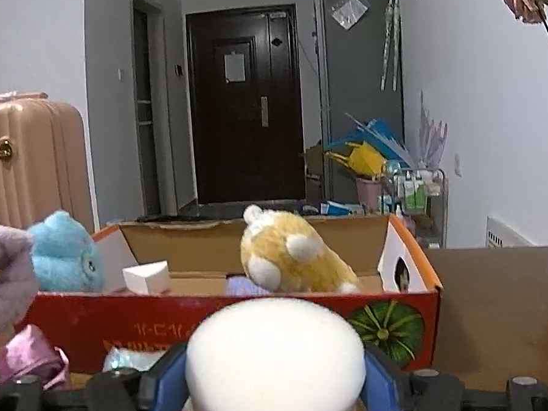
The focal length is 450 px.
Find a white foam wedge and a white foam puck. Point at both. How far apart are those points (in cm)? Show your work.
White foam wedge: at (147, 278), depth ≈ 37.8 cm
White foam puck: at (275, 384), depth ≈ 11.1 cm
Offset across the image ≈ 11.0 cm
Depth offset = 37.8 - 11.1 = 26.7 cm
Total distance = sqrt(offset across the image^2 + depth offset^2) = sqrt(11.0^2 + 26.7^2) = 28.9 cm
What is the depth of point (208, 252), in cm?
51.4
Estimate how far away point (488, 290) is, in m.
0.435
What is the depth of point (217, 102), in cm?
460.7
